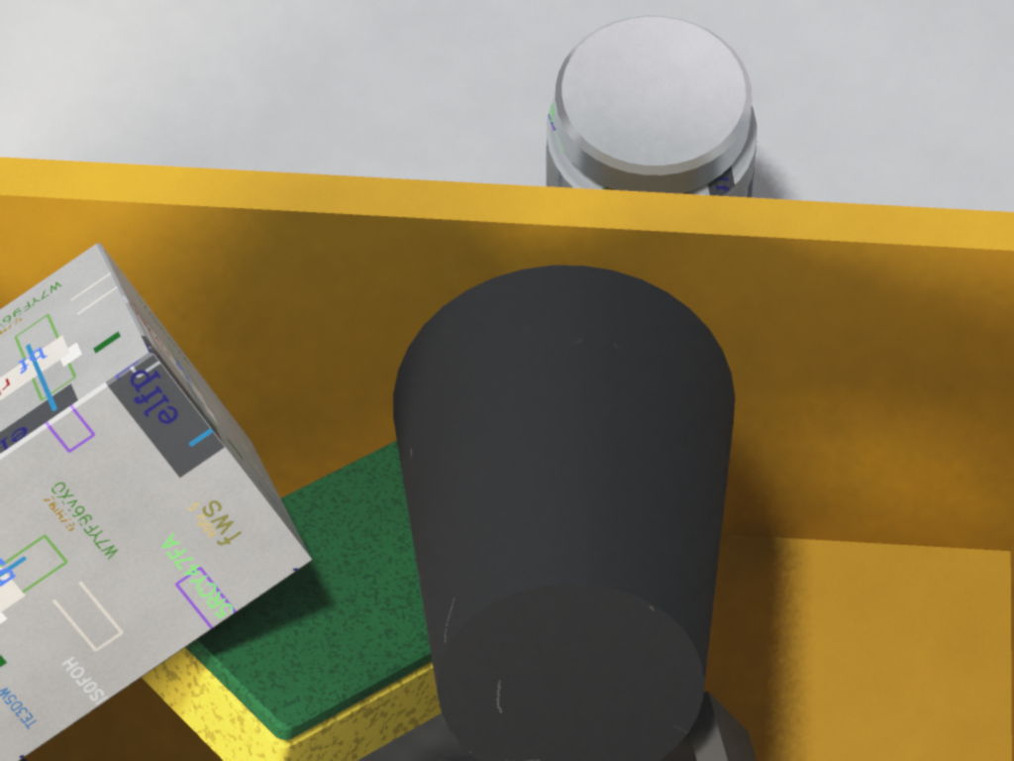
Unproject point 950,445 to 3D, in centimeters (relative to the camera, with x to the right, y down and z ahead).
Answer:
(13.1, 1.9, 101.1)

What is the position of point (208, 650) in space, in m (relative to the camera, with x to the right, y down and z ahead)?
(-0.077, 0.070, 0.886)

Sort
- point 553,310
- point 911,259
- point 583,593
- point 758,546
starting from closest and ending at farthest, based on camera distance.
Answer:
point 583,593
point 553,310
point 911,259
point 758,546

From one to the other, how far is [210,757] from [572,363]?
235 millimetres

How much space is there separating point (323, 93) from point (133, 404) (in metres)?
0.347

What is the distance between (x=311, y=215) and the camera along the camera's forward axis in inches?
36.64

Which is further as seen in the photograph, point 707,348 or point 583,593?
point 707,348

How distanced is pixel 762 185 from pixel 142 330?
354 mm

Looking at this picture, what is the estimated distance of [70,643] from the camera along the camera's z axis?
0.855m

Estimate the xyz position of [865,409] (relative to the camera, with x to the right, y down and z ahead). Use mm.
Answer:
(105, 9, 997)

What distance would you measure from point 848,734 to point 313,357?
199 mm

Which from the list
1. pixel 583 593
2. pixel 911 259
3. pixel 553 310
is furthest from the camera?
pixel 911 259

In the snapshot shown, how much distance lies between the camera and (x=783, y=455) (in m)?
1.022

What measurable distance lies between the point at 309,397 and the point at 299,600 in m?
0.121

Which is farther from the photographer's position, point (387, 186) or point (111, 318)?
point (387, 186)

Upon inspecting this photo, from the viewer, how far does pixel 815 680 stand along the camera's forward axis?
104.0 cm

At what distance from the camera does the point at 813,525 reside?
1.058m

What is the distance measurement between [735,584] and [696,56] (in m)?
0.165

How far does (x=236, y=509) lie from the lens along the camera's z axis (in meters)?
0.852

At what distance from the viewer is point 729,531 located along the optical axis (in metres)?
1.065

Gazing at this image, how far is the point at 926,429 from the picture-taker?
1004mm

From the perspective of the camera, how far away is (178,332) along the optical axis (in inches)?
38.87
